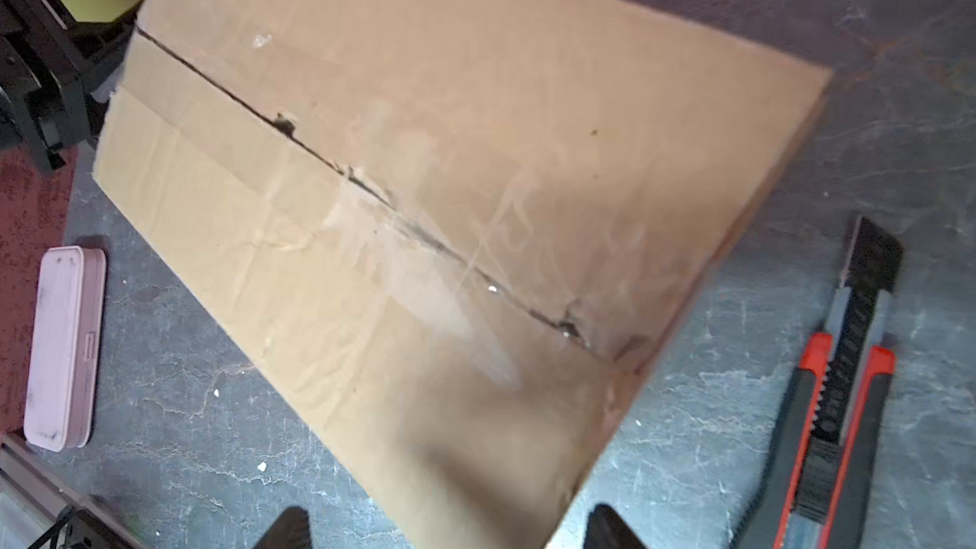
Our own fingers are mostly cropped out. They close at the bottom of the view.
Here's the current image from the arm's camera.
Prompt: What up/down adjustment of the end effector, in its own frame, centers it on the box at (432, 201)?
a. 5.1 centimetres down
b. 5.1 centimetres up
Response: b.

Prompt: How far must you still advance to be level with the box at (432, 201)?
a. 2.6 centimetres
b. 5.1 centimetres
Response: b.

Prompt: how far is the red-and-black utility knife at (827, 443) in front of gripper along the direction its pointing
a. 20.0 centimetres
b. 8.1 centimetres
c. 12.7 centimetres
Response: b.

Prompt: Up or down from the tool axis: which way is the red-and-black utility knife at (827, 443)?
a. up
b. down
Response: b.

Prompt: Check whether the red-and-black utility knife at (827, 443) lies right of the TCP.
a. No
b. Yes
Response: b.

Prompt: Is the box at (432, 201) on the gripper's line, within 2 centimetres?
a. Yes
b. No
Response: b.

